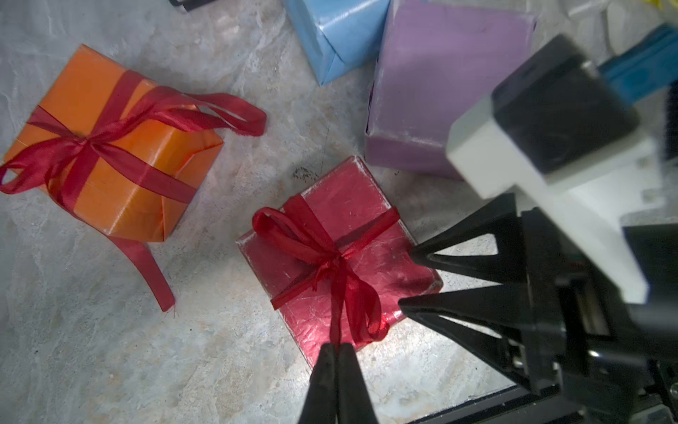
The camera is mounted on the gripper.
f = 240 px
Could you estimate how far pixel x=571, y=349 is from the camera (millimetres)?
That's 97 mm.

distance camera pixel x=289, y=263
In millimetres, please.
The camera is 204 mm from pixel x=289, y=263.

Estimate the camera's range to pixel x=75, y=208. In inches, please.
I'd estimate 8 in.

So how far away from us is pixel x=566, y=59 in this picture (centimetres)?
7 cm, roughly.

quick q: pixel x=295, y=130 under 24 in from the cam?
Yes.

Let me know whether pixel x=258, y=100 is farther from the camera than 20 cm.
Yes.

